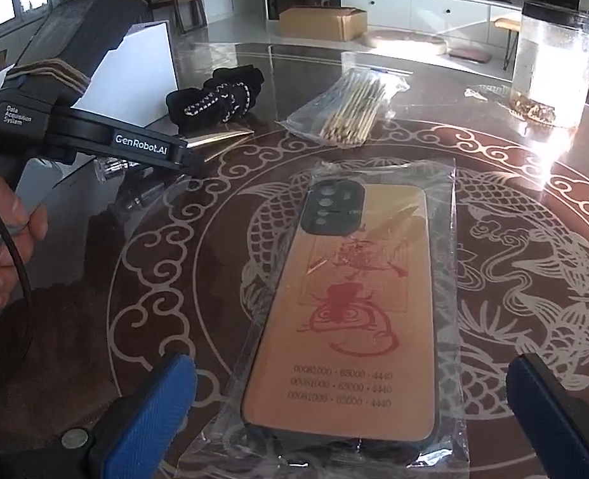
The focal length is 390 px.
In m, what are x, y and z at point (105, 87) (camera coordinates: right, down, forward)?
(-0.186, -0.144, 0.324)

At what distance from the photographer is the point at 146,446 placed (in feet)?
0.259

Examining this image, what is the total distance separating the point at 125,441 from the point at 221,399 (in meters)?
0.084

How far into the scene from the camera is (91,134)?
17.7cm

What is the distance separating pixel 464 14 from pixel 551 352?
9.251ft

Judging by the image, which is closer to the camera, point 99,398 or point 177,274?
point 99,398

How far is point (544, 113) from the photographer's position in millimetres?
314

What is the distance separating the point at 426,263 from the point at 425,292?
0.062ft

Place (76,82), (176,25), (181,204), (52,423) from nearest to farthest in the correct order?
(52,423) < (76,82) < (181,204) < (176,25)

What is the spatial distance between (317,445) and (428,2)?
9.754 feet

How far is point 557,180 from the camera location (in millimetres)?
244

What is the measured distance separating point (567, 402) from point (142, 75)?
0.414m

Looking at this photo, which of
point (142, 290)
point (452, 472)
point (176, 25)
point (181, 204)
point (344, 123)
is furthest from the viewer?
point (176, 25)

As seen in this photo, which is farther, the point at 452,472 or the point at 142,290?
the point at 142,290

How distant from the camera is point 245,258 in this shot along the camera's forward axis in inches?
8.47

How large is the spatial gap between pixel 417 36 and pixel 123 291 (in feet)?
9.436

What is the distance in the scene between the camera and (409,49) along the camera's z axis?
90.78 inches

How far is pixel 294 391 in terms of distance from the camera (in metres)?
0.138

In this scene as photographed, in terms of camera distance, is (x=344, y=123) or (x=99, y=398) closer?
(x=99, y=398)

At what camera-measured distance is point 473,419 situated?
130mm

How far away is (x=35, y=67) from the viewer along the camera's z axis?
6.02 inches

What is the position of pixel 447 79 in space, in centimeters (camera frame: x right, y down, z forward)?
(18.1, -19.7, 42.0)

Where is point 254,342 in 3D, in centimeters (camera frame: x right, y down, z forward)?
(-1.9, 4.6, 17.3)
